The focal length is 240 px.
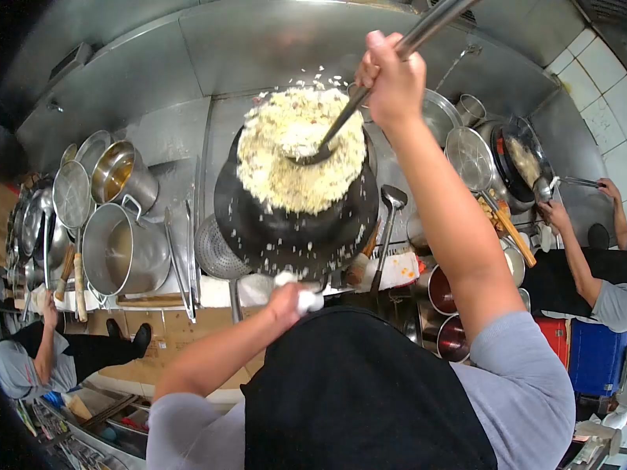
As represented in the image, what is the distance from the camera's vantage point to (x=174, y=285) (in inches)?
28.44

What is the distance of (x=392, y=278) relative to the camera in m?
0.78

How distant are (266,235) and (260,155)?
228mm

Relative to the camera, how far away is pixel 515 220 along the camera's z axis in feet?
3.19

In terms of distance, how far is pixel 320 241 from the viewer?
2.308 ft

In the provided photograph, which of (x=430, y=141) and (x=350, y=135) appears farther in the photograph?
(x=350, y=135)

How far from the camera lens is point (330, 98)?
530 millimetres

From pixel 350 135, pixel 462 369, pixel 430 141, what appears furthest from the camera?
pixel 350 135

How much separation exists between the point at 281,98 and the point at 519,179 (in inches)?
46.68

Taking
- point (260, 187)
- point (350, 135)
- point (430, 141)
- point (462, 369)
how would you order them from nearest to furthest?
point (462, 369) < point (430, 141) < point (350, 135) < point (260, 187)

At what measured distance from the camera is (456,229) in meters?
0.28

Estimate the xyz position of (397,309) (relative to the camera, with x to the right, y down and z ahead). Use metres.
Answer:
(0.408, 0.374, 1.107)

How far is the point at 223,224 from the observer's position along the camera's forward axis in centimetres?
61.7

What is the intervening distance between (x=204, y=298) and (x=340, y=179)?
1.867ft

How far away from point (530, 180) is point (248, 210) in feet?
4.20

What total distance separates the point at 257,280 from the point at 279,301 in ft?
0.87

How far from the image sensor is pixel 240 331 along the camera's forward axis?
1.412 ft

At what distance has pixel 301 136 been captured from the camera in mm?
597

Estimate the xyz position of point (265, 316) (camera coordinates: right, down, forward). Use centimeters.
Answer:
(-9.9, 16.3, 46.3)

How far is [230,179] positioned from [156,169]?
460 mm

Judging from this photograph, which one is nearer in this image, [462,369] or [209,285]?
[462,369]

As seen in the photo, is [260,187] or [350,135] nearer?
[350,135]

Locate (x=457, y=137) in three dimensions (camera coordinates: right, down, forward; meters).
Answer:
(0.524, -0.365, 0.725)
